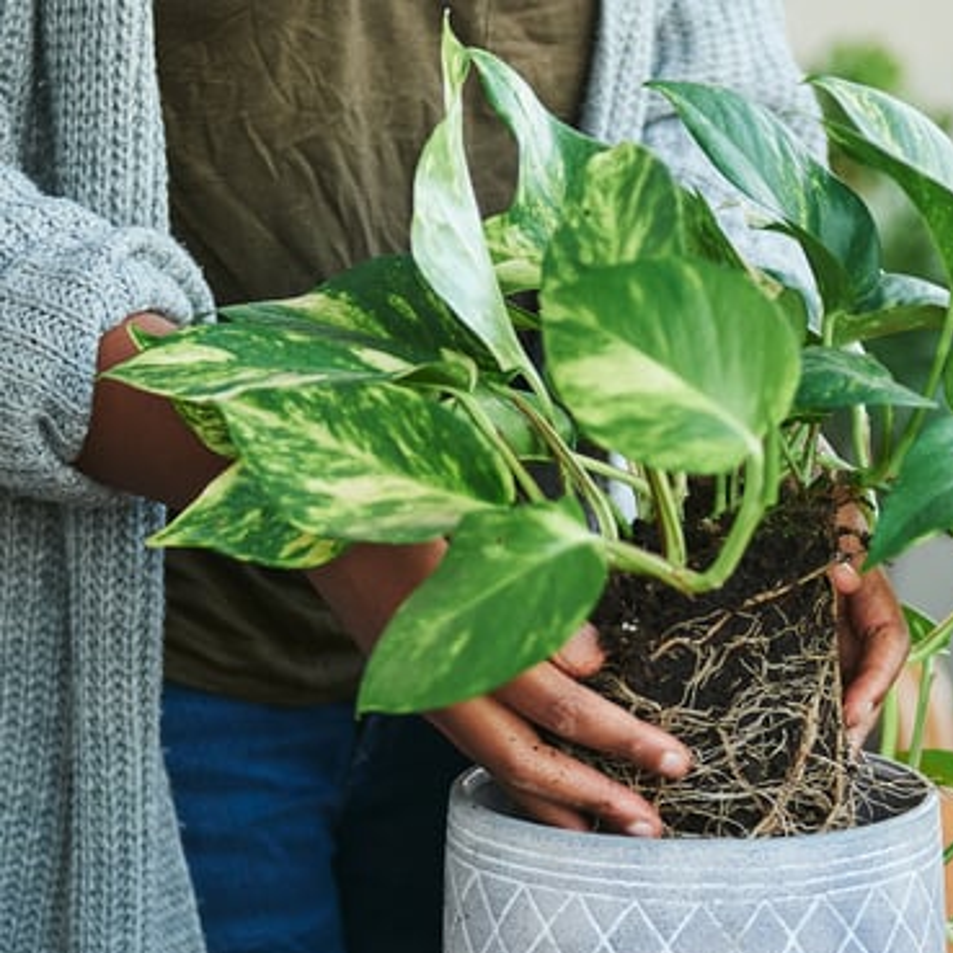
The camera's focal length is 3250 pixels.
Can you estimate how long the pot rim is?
Lengthwise, the pot rim comes in at around 0.18 m.

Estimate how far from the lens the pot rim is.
The photo places the pot rim at a depth of 1.25 m.

